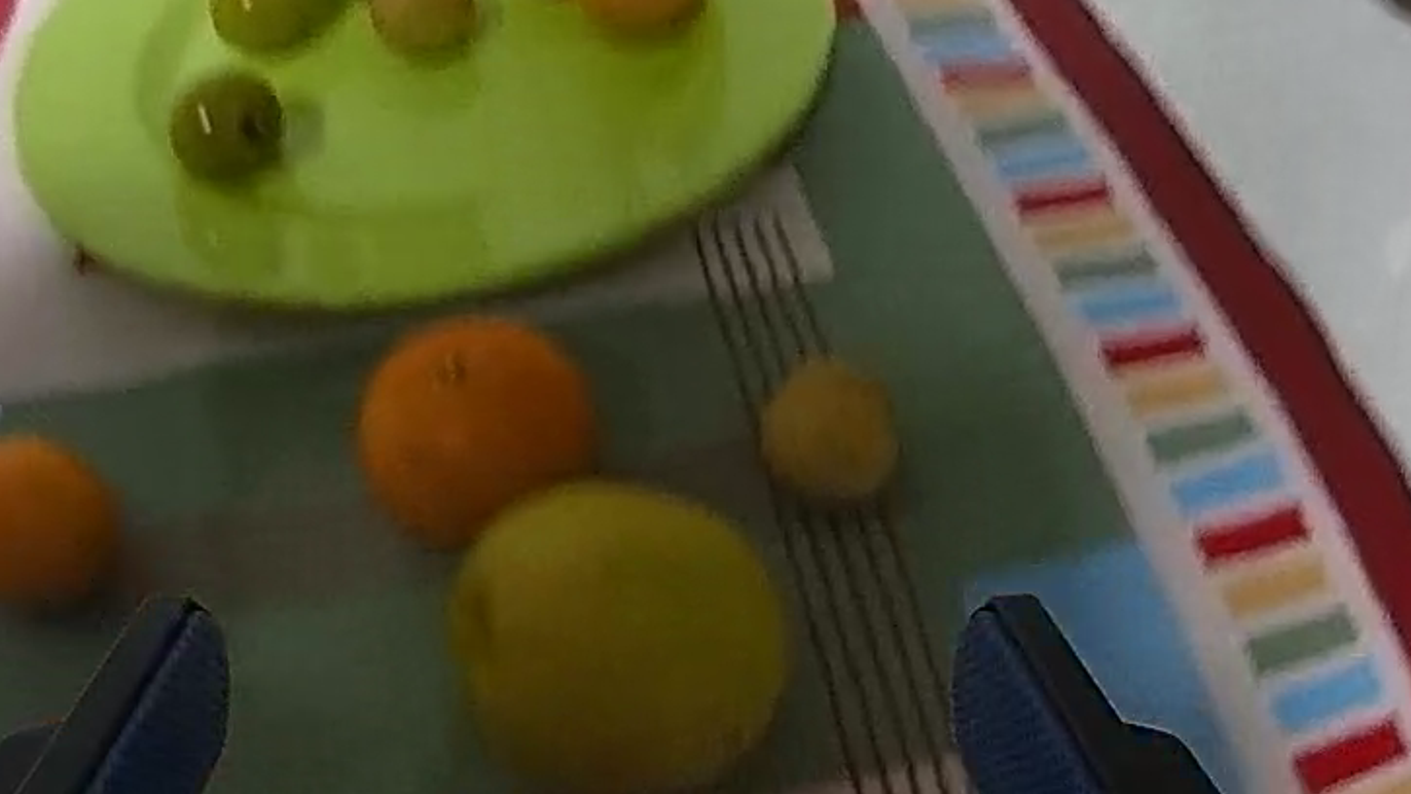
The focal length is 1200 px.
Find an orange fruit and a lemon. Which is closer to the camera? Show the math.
Orange fruit: pixel (479, 413), depth ≈ 20.0 cm
Lemon: pixel (621, 631), depth ≈ 15.8 cm
Compare the depths: 15.8 < 20.0
Closer: lemon
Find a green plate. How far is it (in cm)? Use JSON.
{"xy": [501, 166], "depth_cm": 28.4}
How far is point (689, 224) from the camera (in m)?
0.274
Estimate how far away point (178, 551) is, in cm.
21.9
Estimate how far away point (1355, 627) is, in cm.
18.9
